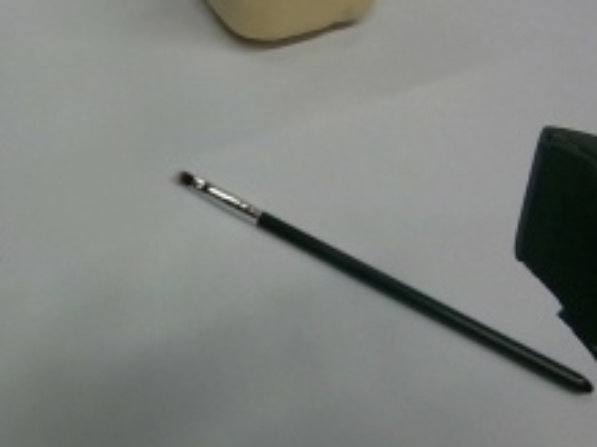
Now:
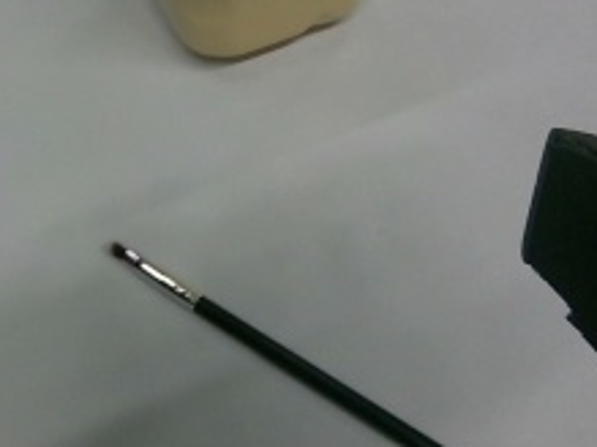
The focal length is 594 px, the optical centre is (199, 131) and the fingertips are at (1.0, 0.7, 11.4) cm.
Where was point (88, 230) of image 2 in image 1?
[155, 166]
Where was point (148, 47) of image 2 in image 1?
[195, 35]
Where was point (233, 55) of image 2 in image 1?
[272, 39]
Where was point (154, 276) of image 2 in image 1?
[220, 197]
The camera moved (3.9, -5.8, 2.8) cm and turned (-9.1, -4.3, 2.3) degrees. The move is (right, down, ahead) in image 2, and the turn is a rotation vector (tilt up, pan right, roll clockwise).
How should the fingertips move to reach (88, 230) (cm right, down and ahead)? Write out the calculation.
In image 1: (155, 166)
Lens distortion: small
With the camera's turn undone = (155, 166) rotated by (9.1, 4.3, -2.3) degrees = (199, 72)
Disparity in y = 72 − 230 = -158 px
Pixels from centre = 72 − 131 = -59 px
Depth = (focal length × move down − pixels from centre × move ahead) / disparity = (594 × (-5.8) − (-59) × 2.8) / (-158) = (-3445.2 − (-165.2)) / (-158) = -3280 / (-158) = 20.8 cm
Right of the camera = (x − centre x) × depth / focal length = (88 − 199) × 20.8 / 594 = -3.9 cm
Down from the camera = (y − centre y) × depth / focal length = (230 − 131) × 20.8 / 594 = 3.5 cm
Offset = (right, down, depth) − fingertips = (-3.9, 3.5, 20.8) − (1.0, 0.7, 11.4) = (-4.9, 2.8, 9.4) cm
Between the fingers? no
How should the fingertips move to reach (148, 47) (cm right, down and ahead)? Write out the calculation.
In image 1: (195, 35)
Lens distortion: small
With the camera's turn undone = (195, 35) rotated by (9.1, 4.3, -2.3) degrees = (234, -66)
Disparity in y = -66 − 47 = -113 px
Pixels from centre = -66 − 131 = -197 px
Depth = (focal length × move down − pixels from centre × move ahead) / disparity = (594 × (-5.8) − (-197) × 2.8) / (-113) = (-3445.2 − (-551.6)) / (-113) = -2893.6 / (-113) = 25.6 cm
Right of the camera = (x − centre x) × depth / focal length = (148 − 199) × 25.6 / 594 = -2.2 cm
Down from the camera = (y − centre y) × depth / focal length = (47 − 131) × 25.6 / 594 = -3.6 cm
Offset = (right, down, depth) − fingertips = (-2.2, -3.6, 25.6) − (1.0, 0.7, 11.4) = (-3.2, -4.3, 14.2) cm
Between the fingers? no
